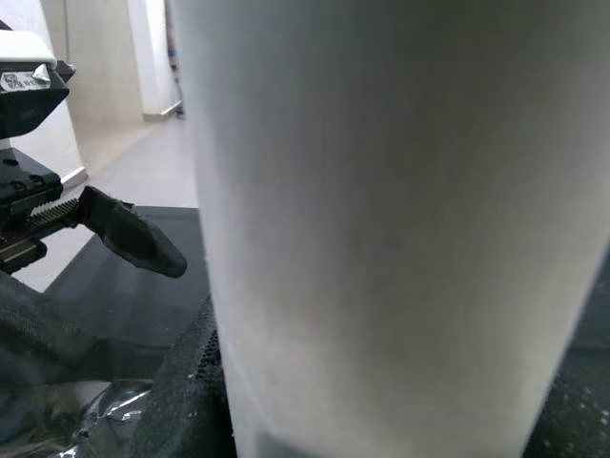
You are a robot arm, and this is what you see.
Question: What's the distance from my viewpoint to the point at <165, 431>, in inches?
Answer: It's about 2.2 in away.

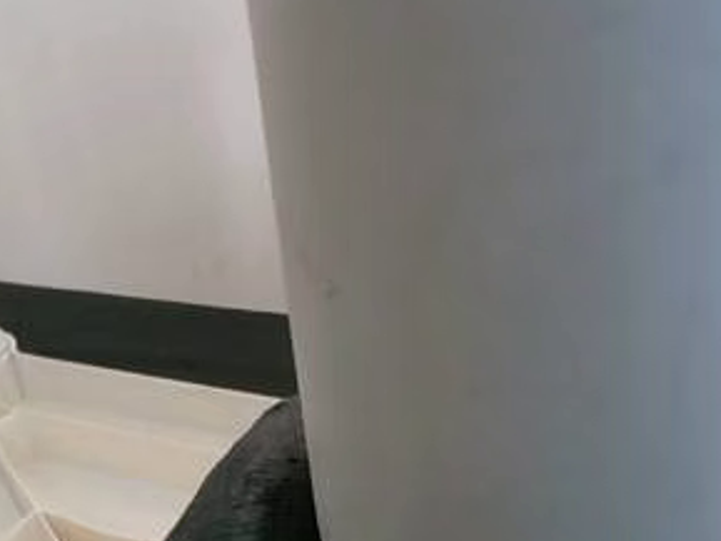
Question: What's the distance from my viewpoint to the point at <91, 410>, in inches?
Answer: It's about 24.0 in away.

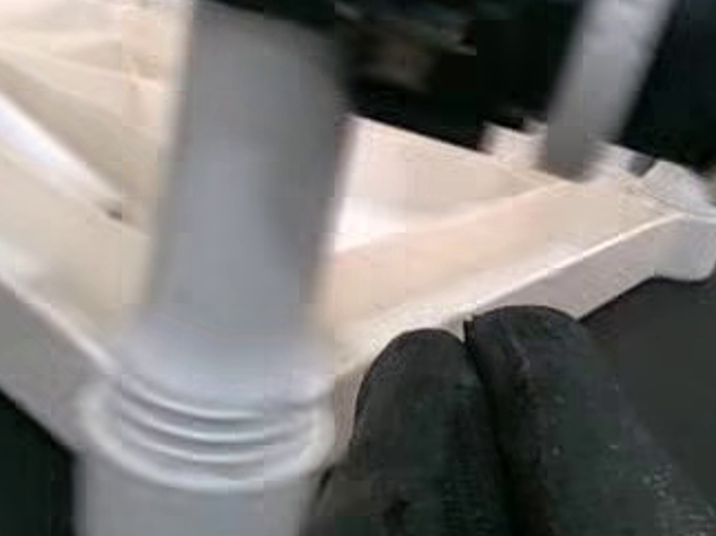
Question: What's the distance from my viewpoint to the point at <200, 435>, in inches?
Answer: It's about 7.6 in away.

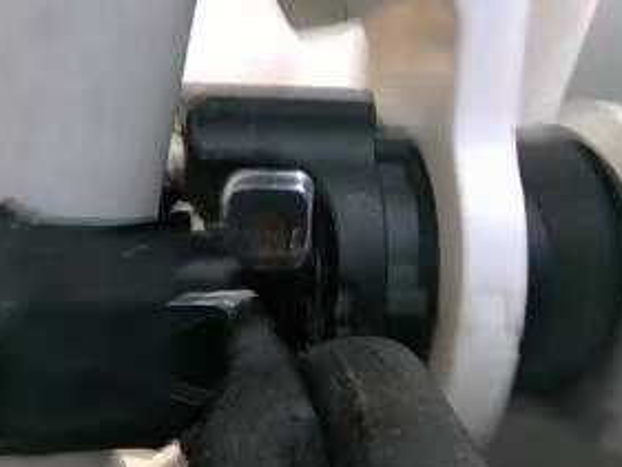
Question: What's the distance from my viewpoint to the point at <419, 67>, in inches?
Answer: It's about 5.1 in away.

